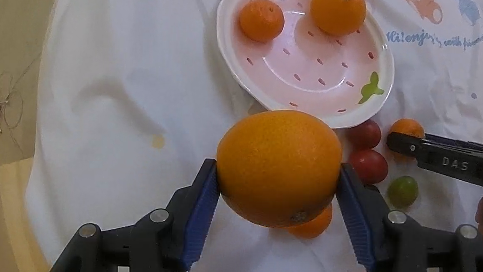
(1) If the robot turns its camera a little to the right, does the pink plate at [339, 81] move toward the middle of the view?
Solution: Yes.
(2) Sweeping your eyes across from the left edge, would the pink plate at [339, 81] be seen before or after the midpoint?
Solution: After.
